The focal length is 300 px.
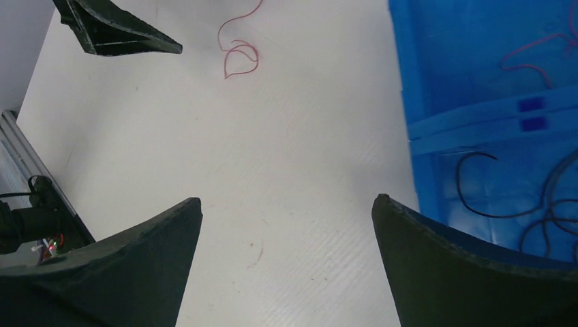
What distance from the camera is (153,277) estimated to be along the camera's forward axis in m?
0.10

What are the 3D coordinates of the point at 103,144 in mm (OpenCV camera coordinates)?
(-308, -29, 492)

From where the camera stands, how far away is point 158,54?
425mm

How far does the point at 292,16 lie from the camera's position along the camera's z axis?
333 millimetres

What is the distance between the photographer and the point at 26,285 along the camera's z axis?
0.165 ft

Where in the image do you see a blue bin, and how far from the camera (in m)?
(477, 69), 0.257 m

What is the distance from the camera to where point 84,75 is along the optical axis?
20.15 inches

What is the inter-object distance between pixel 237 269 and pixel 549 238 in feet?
1.05

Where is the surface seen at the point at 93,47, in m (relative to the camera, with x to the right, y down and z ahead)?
(-0.181, -0.107, 0.274)

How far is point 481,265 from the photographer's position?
0.213ft

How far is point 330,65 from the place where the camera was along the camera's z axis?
1.033 ft

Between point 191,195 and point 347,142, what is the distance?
0.749 ft

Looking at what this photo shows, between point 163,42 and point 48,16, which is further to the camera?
point 48,16

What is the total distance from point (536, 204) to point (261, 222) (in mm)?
268

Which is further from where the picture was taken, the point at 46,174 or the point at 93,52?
the point at 46,174

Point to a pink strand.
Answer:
(534, 43)

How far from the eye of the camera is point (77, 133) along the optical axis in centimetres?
52.9

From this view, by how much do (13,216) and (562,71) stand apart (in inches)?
31.05

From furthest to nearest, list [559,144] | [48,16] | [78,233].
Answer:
[48,16], [78,233], [559,144]
